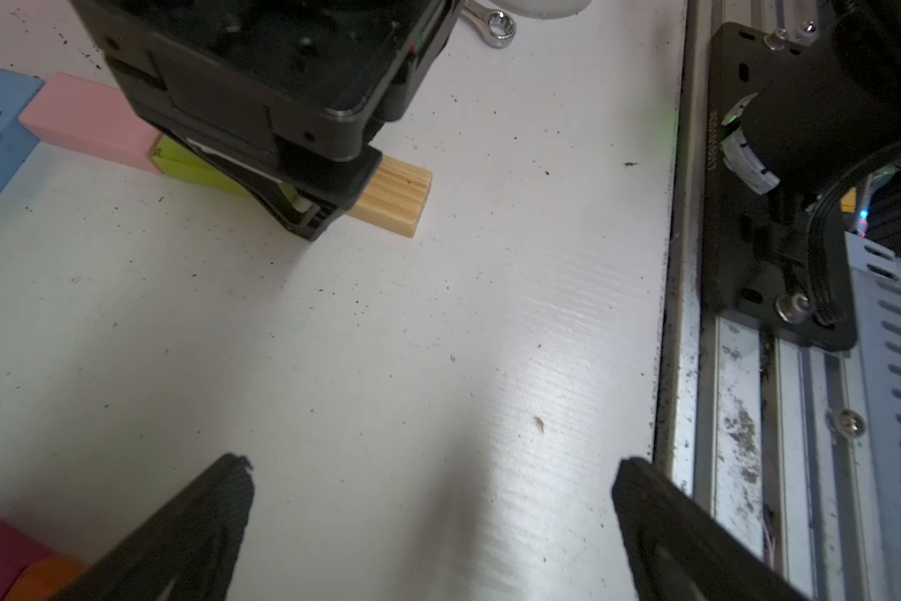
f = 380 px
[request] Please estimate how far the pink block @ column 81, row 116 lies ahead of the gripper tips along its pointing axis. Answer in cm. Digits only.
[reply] 11.8
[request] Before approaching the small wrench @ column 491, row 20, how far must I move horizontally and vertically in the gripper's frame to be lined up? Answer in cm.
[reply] right: 3.5, up: 10.6
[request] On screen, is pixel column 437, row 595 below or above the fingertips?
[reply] Below.
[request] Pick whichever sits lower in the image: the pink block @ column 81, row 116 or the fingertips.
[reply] The fingertips.
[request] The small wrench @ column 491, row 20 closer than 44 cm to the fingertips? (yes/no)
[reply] Yes.
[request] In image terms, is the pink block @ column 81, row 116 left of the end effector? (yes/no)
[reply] Yes.
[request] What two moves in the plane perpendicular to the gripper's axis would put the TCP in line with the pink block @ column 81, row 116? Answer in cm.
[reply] left: 16.0, up: 6.5
